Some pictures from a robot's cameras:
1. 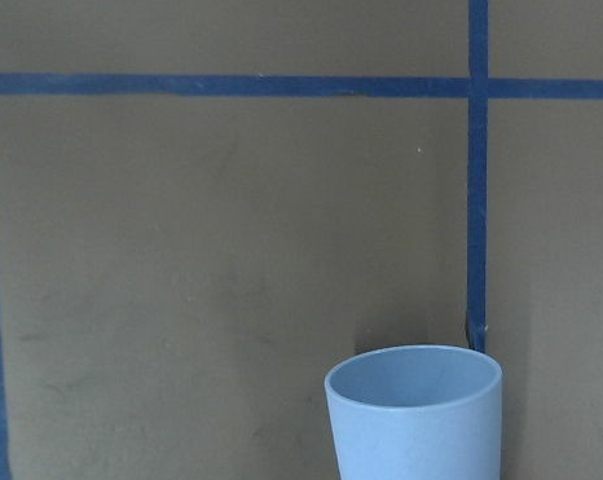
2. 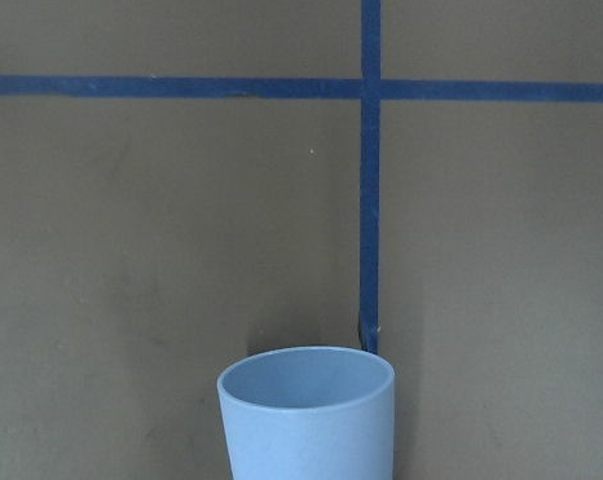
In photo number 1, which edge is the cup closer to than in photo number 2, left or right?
Right.
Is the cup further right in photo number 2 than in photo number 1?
No.
